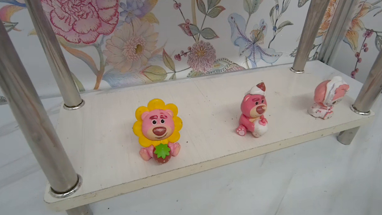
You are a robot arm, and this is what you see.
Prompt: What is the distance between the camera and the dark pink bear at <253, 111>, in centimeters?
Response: Roughly 28.5 centimeters from the viewpoint.

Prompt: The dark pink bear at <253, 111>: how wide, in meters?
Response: Around 0.034 meters across.

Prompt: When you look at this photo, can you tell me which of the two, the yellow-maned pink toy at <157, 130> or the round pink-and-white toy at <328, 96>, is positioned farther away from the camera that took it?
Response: The more distant is the round pink-and-white toy.

